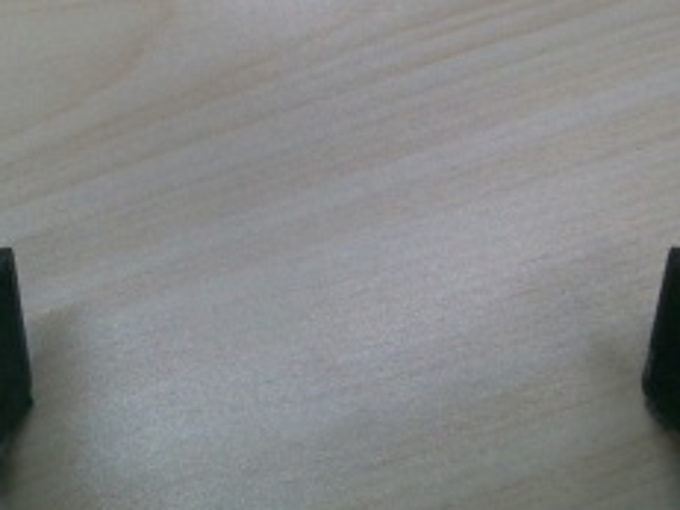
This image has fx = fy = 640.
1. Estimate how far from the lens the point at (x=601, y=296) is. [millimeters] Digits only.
138
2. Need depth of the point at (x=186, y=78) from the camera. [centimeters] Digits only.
14.7
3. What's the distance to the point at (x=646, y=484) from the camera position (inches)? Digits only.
4.9
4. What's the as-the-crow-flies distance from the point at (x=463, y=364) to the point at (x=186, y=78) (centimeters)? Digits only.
8.9
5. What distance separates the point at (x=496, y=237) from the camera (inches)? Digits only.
5.5
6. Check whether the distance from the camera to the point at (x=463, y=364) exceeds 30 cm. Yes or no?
no
